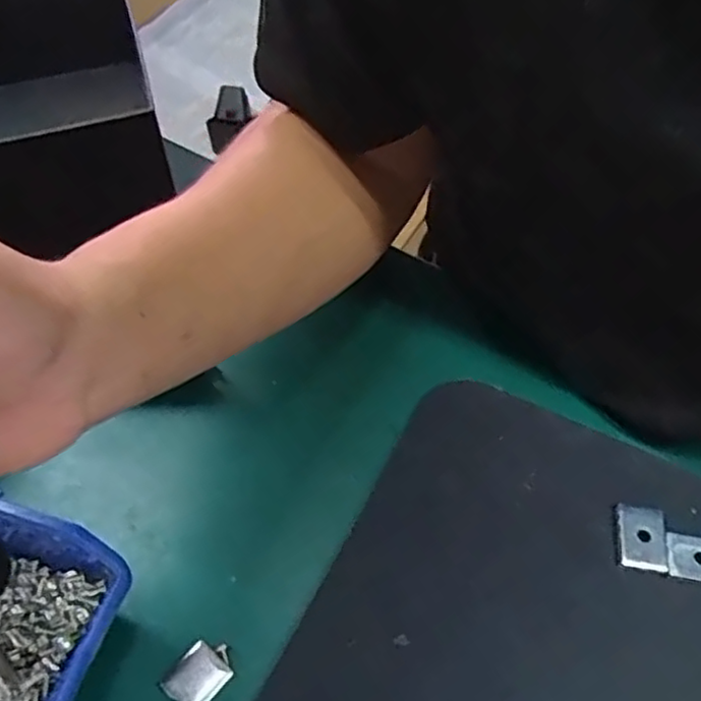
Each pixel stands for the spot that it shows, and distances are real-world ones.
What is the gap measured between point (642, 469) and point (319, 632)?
0.556 feet

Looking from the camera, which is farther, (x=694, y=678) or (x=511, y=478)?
(x=511, y=478)

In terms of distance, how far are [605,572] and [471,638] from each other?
6.8 centimetres

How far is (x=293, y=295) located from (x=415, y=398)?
0.316 ft

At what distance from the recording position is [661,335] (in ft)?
0.934

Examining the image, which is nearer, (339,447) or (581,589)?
(581,589)

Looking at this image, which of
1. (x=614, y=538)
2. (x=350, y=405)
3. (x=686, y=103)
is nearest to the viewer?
(x=686, y=103)

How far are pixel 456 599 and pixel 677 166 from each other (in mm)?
192

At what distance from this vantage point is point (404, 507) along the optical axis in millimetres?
324

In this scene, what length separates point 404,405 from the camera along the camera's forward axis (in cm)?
35.2

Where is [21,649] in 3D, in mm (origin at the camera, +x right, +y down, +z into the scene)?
(-126, 115, 260)

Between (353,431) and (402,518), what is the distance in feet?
0.161

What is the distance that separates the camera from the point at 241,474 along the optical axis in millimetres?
333

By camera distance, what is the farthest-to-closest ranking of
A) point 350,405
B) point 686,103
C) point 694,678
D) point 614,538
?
1. point 350,405
2. point 614,538
3. point 694,678
4. point 686,103

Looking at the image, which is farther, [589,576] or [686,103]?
[589,576]

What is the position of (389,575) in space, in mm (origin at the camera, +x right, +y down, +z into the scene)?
(17, 100, 306)

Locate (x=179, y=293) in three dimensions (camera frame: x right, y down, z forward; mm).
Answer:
(-60, -20, 239)

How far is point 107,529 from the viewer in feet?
1.039

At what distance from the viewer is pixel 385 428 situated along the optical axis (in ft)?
1.132

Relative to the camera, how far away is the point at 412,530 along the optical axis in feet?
1.042

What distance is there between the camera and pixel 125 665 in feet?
0.927

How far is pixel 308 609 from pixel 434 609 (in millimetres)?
54

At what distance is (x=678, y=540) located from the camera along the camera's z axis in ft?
1.011
